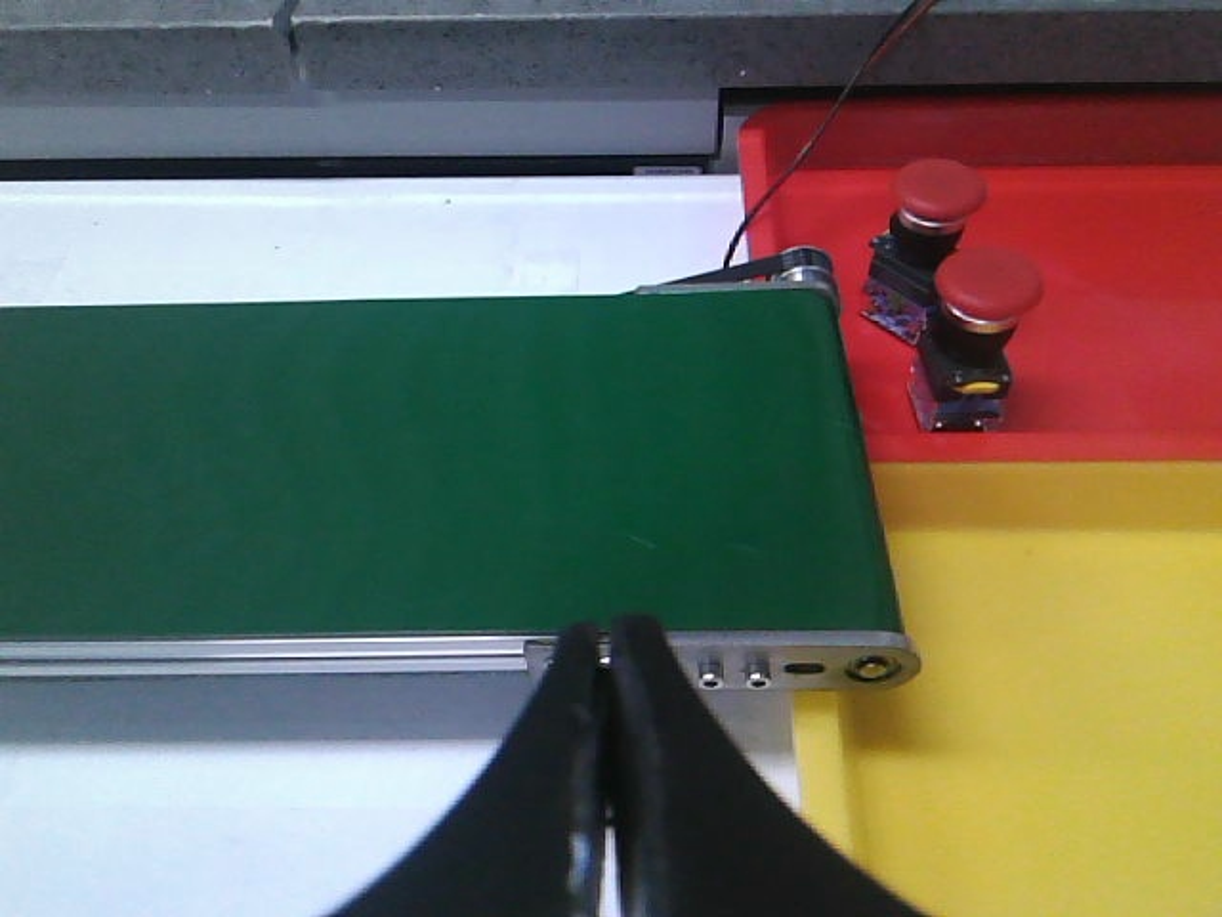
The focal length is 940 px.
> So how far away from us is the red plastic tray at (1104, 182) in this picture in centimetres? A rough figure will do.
51
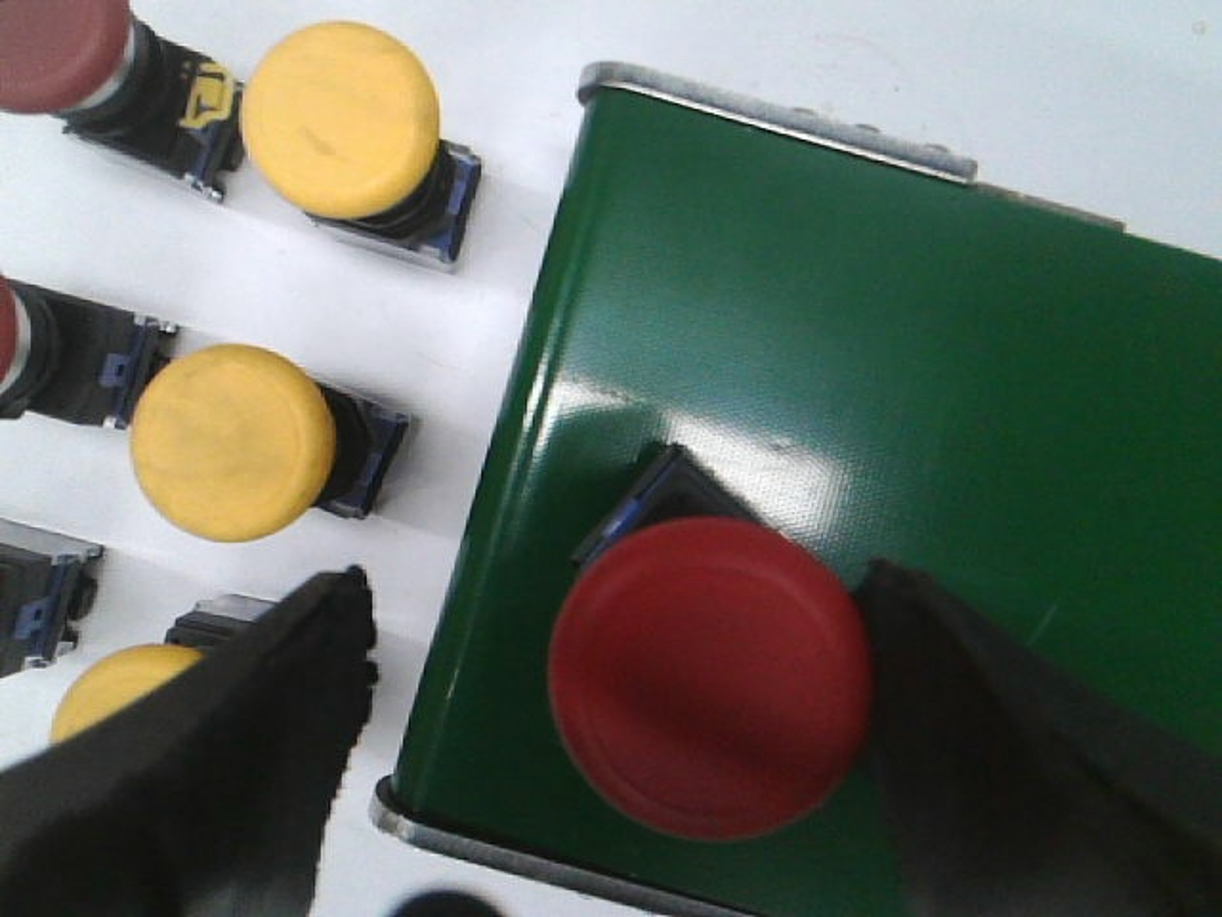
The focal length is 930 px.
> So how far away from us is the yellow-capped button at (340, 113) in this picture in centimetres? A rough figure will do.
18
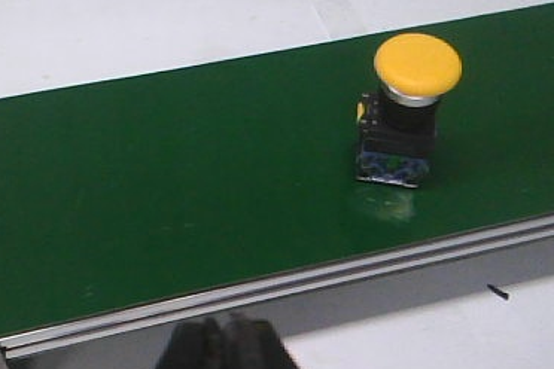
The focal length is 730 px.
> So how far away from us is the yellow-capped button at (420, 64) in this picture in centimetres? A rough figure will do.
33
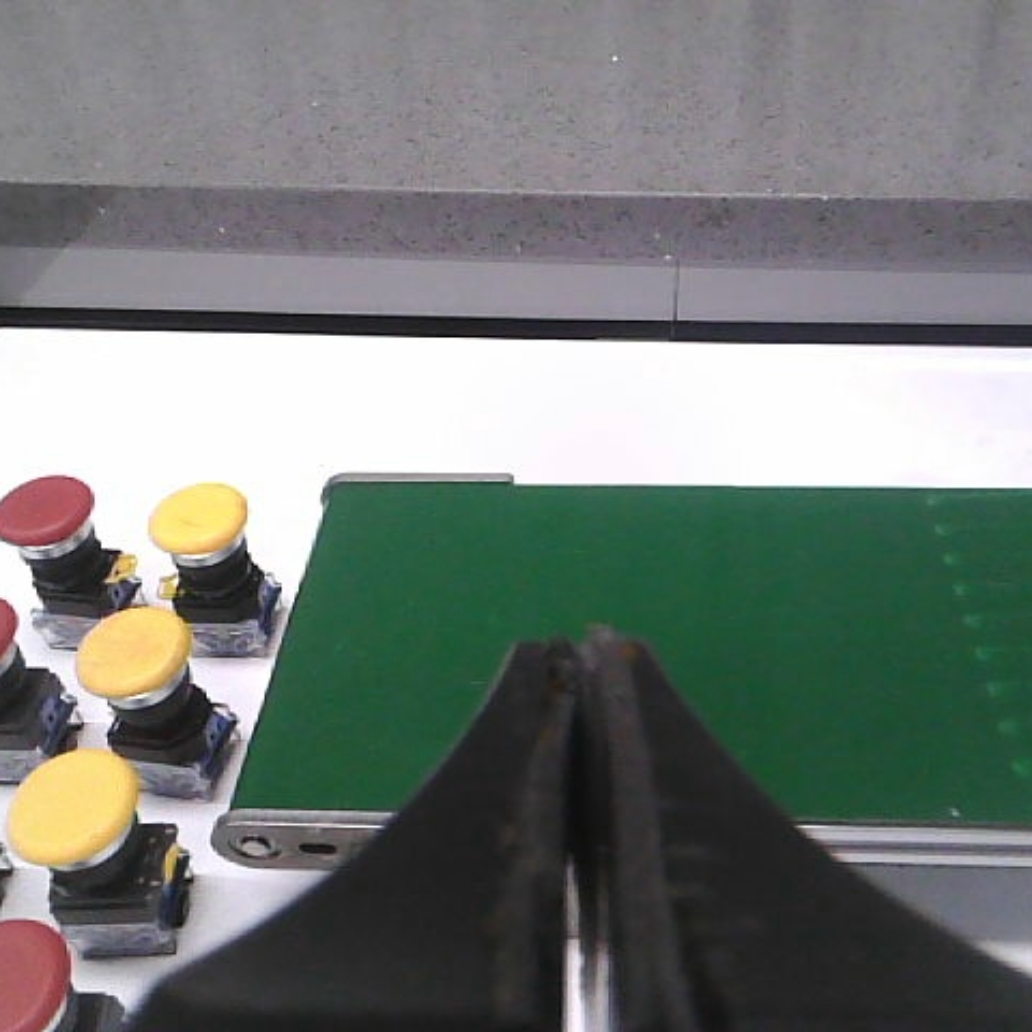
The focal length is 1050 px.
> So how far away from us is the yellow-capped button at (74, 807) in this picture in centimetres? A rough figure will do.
32
